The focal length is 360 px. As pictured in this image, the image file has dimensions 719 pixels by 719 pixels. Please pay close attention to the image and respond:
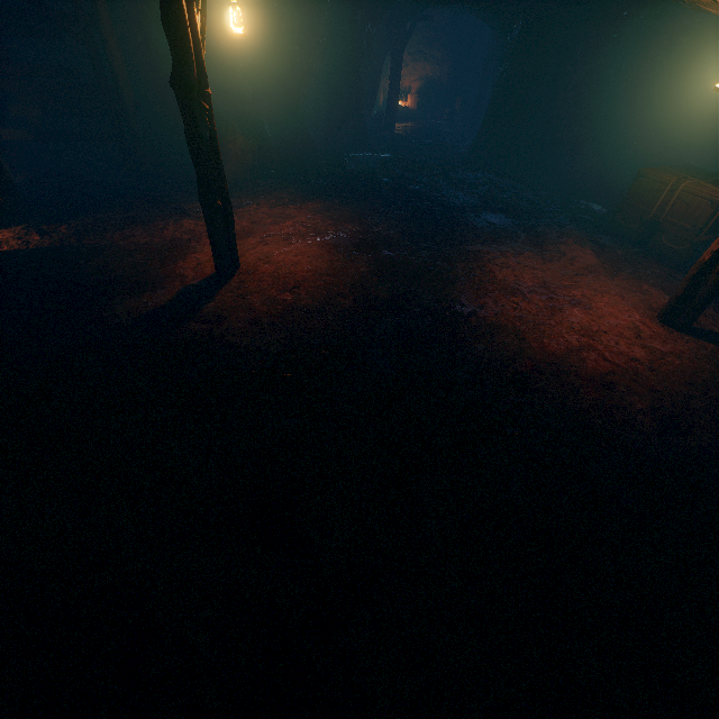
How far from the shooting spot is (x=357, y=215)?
9672 mm

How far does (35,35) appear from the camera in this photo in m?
8.12

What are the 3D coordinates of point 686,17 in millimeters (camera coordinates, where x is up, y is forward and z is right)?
(8705, 9148, 8334)

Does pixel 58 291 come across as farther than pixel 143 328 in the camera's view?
Yes

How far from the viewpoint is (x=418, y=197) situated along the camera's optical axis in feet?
35.9

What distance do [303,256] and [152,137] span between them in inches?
276

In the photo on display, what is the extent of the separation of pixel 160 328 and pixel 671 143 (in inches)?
604

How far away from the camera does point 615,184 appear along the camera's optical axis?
38.6ft

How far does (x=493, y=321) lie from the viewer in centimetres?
661

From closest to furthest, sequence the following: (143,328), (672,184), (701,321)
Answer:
(143,328)
(701,321)
(672,184)

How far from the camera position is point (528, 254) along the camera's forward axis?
871 centimetres

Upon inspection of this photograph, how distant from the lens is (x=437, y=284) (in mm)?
7344

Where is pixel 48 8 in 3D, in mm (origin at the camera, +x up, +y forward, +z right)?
(7507, 7688, -6642)

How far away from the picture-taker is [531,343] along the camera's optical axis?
6285mm

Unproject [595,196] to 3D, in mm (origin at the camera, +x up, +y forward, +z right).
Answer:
(5446, 11977, 7878)

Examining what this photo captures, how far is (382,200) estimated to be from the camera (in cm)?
1045

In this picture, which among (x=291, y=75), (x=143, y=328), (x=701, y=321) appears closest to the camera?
(x=143, y=328)

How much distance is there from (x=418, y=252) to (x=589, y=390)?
470 centimetres

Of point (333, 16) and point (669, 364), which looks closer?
point (669, 364)

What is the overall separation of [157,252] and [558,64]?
1387 centimetres

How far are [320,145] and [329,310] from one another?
11.2m

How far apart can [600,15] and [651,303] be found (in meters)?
8.52

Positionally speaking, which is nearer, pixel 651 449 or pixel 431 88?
pixel 651 449
